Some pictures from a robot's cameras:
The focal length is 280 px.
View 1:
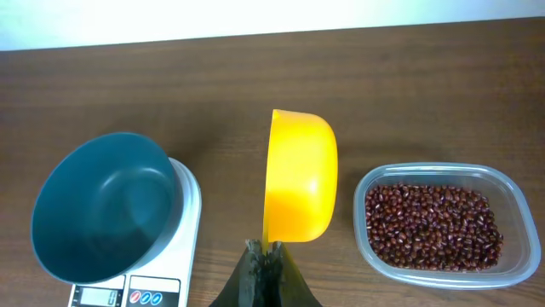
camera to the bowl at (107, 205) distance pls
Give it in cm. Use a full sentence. In this image, the depth of the bowl at (107, 205) is roughly 36.7 cm.
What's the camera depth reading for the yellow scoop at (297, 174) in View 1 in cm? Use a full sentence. The camera is separated from the yellow scoop at (297, 174) in View 1 by 9.8 cm.
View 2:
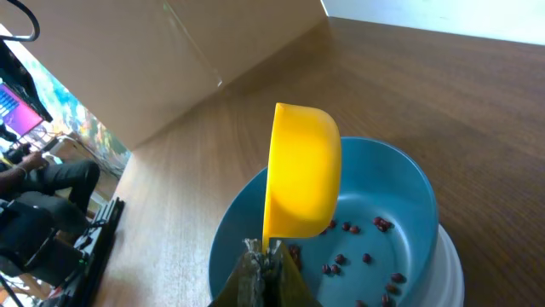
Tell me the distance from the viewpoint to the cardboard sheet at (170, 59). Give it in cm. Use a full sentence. Along the camera's viewing axis, the cardboard sheet at (170, 59) is 86.7 cm out.
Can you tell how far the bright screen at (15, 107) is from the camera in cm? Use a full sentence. Along the camera's viewing axis, the bright screen at (15, 107) is 207.4 cm out.
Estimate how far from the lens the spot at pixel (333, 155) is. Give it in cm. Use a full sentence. From where the picture was taken, the spot at pixel (333, 155) is about 10.6 cm away.
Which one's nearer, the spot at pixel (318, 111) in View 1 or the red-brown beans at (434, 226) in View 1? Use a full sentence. Measured from the camera, the closer of the spot at pixel (318, 111) in View 1 and the red-brown beans at (434, 226) in View 1 is the red-brown beans at (434, 226) in View 1.
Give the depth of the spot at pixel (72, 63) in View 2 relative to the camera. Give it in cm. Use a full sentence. The depth at the spot at pixel (72, 63) in View 2 is 81.7 cm.
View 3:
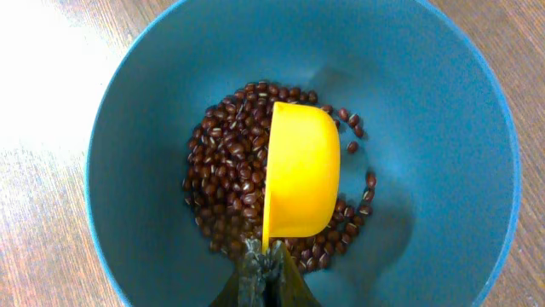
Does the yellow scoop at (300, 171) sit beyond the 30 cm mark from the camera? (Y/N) N
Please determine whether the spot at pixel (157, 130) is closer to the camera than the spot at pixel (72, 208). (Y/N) Y
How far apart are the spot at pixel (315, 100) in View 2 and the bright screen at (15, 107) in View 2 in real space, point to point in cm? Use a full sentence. Between the spot at pixel (315, 100) in View 2 and the bright screen at (15, 107) in View 2, the distance is 254.3 cm.
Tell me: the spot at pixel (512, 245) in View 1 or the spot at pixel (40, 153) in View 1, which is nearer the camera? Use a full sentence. Of the spot at pixel (512, 245) in View 1 and the spot at pixel (40, 153) in View 1, the lower depth value goes to the spot at pixel (512, 245) in View 1.
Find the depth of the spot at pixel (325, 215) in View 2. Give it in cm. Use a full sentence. The depth at the spot at pixel (325, 215) in View 2 is 10.4 cm.
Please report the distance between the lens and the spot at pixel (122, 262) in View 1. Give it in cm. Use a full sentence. In camera coordinates, the spot at pixel (122, 262) in View 1 has a depth of 32.2 cm.
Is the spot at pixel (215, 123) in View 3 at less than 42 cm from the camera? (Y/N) Y
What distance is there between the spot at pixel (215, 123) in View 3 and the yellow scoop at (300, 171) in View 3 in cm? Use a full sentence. Measured in 3D, the distance from the spot at pixel (215, 123) in View 3 to the yellow scoop at (300, 171) in View 3 is 8.4 cm.
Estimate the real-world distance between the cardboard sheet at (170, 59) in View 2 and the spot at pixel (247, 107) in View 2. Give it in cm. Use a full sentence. The cardboard sheet at (170, 59) in View 2 and the spot at pixel (247, 107) in View 2 are 36.1 cm apart.
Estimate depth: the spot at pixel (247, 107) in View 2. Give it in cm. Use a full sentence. The distance from the camera to the spot at pixel (247, 107) in View 2 is 69.0 cm.
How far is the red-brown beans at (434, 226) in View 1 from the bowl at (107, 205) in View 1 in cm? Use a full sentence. The bowl at (107, 205) in View 1 lies at a distance from the red-brown beans at (434, 226) in View 1 of about 40.1 cm.
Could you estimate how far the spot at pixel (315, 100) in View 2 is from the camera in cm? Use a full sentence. In camera coordinates, the spot at pixel (315, 100) in View 2 has a depth of 54.0 cm.
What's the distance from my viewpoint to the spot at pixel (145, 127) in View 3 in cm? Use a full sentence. From the lens, the spot at pixel (145, 127) in View 3 is about 14.2 cm away.
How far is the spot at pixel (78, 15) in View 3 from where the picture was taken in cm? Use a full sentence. The z-distance from the camera to the spot at pixel (78, 15) in View 3 is 24.9 cm.
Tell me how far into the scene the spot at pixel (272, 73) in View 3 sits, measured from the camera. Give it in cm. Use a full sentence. Relative to the camera, the spot at pixel (272, 73) in View 3 sits at a depth of 17.8 cm.
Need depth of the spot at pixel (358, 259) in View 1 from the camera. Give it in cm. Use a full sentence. The spot at pixel (358, 259) in View 1 is at a depth of 33.2 cm.
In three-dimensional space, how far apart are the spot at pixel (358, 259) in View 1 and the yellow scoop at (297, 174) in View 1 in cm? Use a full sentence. A string stretched from the spot at pixel (358, 259) in View 1 to the yellow scoop at (297, 174) in View 1 would measure 28.1 cm.
